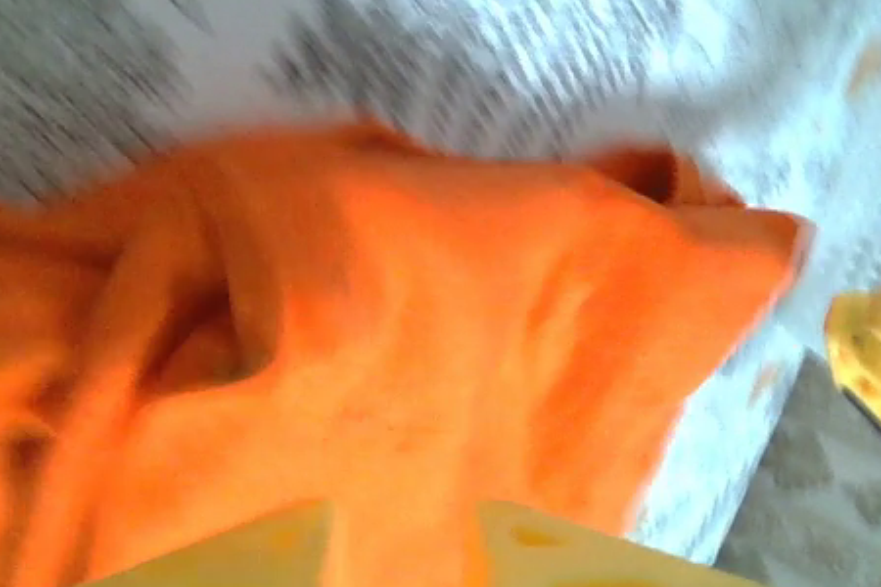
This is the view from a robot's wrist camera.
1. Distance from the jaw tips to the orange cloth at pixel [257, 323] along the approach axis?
2.3 cm
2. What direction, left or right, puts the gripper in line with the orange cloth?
left
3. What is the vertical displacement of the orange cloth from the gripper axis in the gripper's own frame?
1.6 cm up
